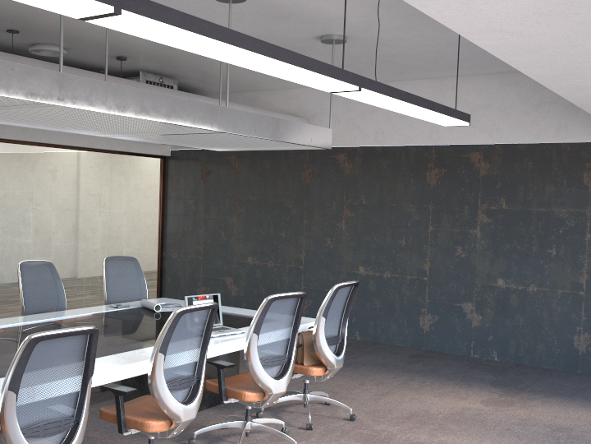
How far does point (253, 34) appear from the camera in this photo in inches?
274

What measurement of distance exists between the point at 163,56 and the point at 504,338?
509 cm

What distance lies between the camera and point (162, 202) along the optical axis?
11.4 m

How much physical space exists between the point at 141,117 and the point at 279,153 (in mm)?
5555

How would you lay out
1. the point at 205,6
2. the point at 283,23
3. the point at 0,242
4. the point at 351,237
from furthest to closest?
the point at 351,237 → the point at 0,242 → the point at 283,23 → the point at 205,6

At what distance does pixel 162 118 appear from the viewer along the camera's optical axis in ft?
16.4

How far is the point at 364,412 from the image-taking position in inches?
246

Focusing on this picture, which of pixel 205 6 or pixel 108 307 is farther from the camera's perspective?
pixel 108 307

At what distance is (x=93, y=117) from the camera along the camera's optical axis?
497 centimetres

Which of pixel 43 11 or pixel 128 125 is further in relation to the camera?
pixel 43 11

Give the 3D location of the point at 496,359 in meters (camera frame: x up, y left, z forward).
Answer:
(-1.62, -2.36, 8.72)

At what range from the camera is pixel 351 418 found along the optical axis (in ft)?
19.6

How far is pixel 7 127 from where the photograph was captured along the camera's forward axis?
878 centimetres

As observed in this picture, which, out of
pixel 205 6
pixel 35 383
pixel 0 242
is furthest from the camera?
pixel 0 242

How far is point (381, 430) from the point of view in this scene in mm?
5775

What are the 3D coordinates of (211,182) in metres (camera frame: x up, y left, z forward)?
(0.60, 1.27, 10.94)

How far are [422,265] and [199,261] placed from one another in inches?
141

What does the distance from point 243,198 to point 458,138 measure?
3.26 meters

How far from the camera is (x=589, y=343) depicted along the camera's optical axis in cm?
819

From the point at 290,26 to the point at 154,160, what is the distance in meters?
5.15

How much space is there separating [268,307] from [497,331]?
15.3 feet

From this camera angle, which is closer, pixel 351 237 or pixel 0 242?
pixel 0 242

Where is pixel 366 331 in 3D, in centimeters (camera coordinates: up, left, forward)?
(-144, -93, 960)
